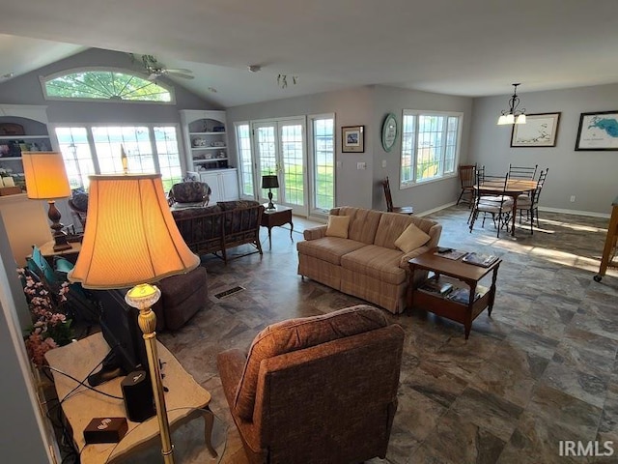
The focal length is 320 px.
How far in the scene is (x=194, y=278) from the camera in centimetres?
314

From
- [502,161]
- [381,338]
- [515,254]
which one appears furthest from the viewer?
[502,161]

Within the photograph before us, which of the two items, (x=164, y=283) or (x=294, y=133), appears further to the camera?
(x=294, y=133)

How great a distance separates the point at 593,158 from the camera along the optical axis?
20.6ft

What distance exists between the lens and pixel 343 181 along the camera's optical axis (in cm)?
610

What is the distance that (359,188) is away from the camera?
585 cm

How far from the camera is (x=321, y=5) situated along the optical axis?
79.0 inches

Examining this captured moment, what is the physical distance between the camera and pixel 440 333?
2854mm

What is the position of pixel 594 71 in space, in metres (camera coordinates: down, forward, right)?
(-2.28, 4.50, 4.05)

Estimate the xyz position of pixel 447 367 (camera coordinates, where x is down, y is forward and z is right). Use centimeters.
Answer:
(103, 242, 106)

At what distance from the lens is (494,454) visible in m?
1.76

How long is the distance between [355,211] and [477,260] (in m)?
1.57

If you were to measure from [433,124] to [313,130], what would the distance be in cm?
265

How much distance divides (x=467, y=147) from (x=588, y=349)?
6.42m

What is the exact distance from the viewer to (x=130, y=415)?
4.53ft

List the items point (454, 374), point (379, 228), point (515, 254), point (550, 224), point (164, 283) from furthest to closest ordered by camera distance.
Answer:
point (550, 224) → point (515, 254) → point (379, 228) → point (164, 283) → point (454, 374)

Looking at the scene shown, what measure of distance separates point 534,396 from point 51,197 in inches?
157

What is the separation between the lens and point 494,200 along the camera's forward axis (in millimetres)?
5785

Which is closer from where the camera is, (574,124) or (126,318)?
(126,318)

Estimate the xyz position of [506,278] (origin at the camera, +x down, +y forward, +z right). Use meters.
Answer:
(0.57, 3.86, 2.40)

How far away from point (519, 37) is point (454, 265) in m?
2.08

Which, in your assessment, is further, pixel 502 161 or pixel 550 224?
pixel 502 161

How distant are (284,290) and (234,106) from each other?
244 inches
